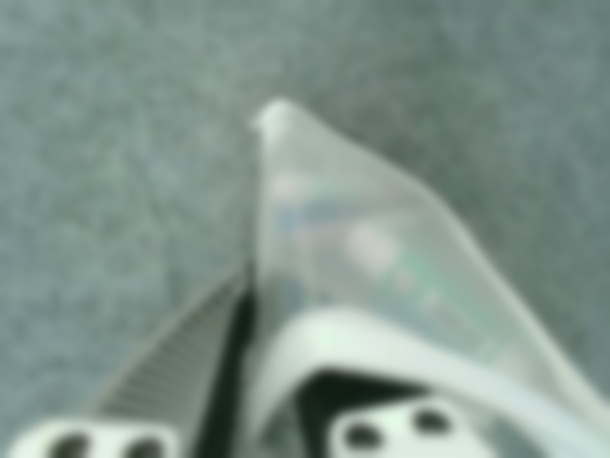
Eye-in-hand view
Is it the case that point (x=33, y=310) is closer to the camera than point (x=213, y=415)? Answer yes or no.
No.
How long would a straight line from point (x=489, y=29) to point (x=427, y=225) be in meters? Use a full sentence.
The actual distance between point (x=489, y=29) and point (x=427, y=225) is close to 0.141 metres.
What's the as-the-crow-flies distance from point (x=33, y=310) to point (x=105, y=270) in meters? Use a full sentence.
Measured in 3D, the distance from point (x=33, y=310) to point (x=105, y=270) is 0.043 metres.
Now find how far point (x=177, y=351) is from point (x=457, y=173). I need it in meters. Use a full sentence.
The segment joining point (x=457, y=173) and point (x=177, y=351) has a length of 0.257 metres.
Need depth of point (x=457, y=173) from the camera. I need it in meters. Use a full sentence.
The distance from the camera to point (x=457, y=173) is 0.305 metres.
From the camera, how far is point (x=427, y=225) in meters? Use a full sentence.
Relative to the camera, point (x=427, y=225) sits at a depth of 0.277 metres.
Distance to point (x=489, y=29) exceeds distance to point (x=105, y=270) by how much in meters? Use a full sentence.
Point (x=489, y=29) is more remote from the camera than point (x=105, y=270) by 0.045 metres.
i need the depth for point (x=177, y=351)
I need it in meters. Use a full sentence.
Point (x=177, y=351) appears at a camera distance of 0.094 metres.
